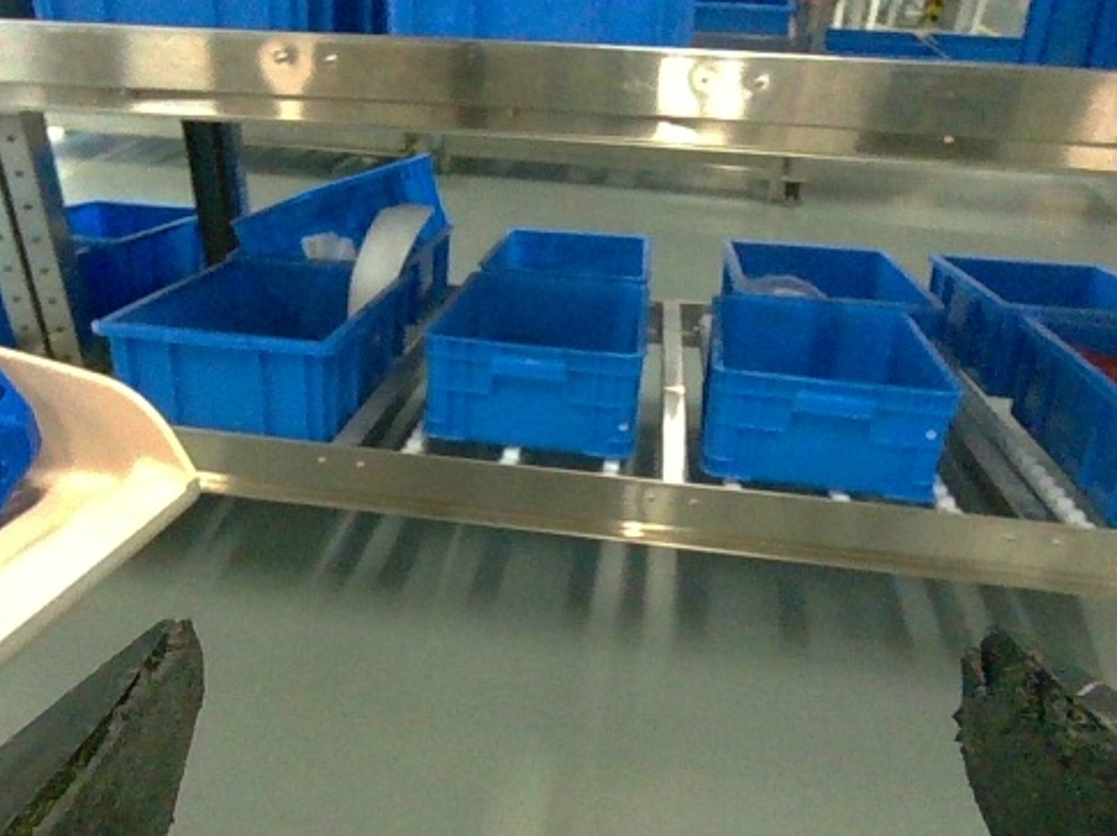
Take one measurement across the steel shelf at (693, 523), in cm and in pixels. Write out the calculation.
Real size: about 9.3 cm
Edge pixels: (691, 549), (698, 484)
Size in pixels = sqrt((698 - 691)^2 + (549 - 484)^2) = 65 px
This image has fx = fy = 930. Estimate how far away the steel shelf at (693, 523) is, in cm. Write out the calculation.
Distance = focal length * real size / size in pixels = 930 * 9.3 / 65 = 133.1 cm
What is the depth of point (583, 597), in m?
1.619
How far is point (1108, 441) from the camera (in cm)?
125.2
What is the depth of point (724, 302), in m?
1.584
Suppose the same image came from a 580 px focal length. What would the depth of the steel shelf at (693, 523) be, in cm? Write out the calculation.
Distance = focal length * real size / size in pixels = 580 * 9.3 / 65 = 83.0 cm
